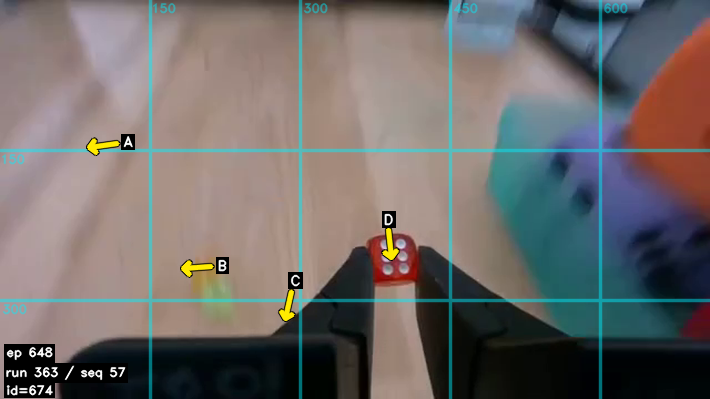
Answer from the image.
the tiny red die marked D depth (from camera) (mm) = 100
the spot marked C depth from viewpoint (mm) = 198
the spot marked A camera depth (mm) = 281
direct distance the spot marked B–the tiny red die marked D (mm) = 163
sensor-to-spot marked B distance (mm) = 214
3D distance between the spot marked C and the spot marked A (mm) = 220
